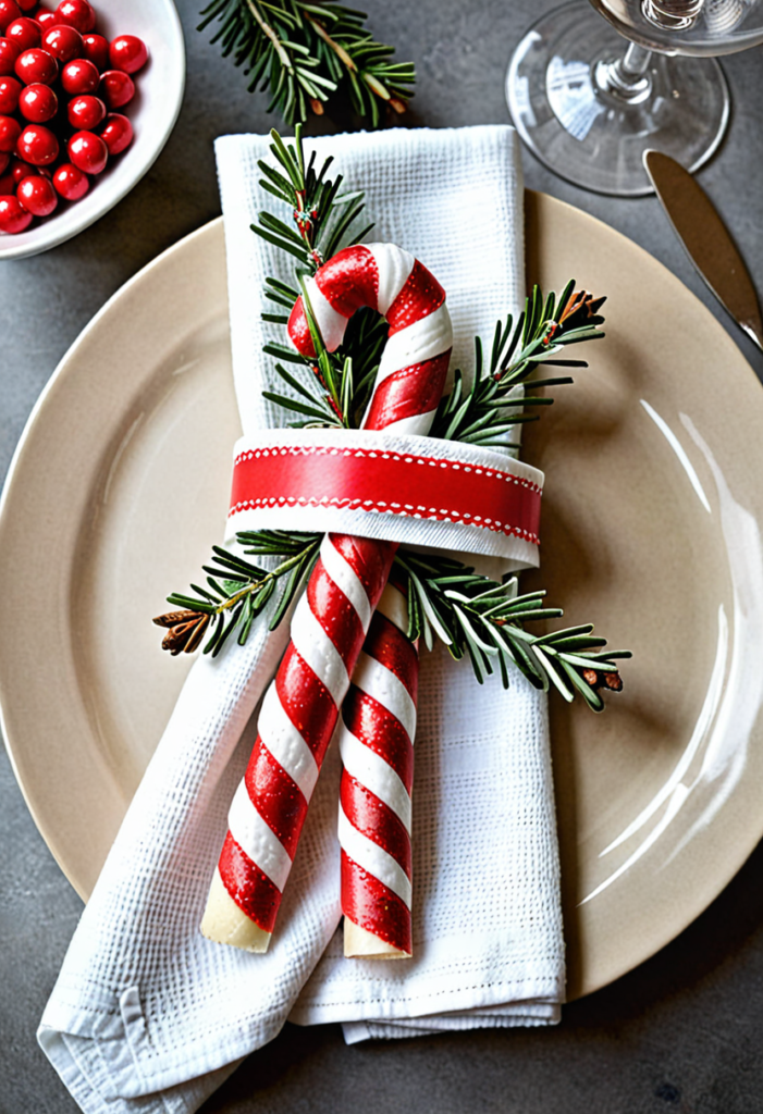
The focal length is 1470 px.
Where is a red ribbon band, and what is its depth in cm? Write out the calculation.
Location: (388, 487)
Endpoints: (234, 469), (539, 503)
Apparent size = √((539 - 234)² + (503 - 469)²) = 307 px
Real size ≈ 9.9 cm
Depth = focal length × real size / apparent size = 1470 × 9.9 / 307 = 47.4 cm
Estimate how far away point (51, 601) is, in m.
0.517
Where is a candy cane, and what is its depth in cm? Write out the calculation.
Location: (324, 595)
Endpoints: (241, 945), (408, 256)
Apparent size = √((408 - 241)² + (945 - 256)²) = 709 px
Real size ≈ 23.1 cm
Depth = focal length × real size / apparent size = 1470 × 23.1 / 709 = 47.9 cm
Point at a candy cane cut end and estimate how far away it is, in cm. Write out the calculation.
Location: (231, 921)
Endpoints: (208, 894), (259, 953)
Apparent size = √((259 - 208)² + (953 - 894)²) = 78 px
Real size ≈ 2.5 cm
Depth = focal length × real size / apparent size = 1470 × 2.5 / 78 = 47.1 cm
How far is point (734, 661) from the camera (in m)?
0.525
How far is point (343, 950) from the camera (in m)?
0.497
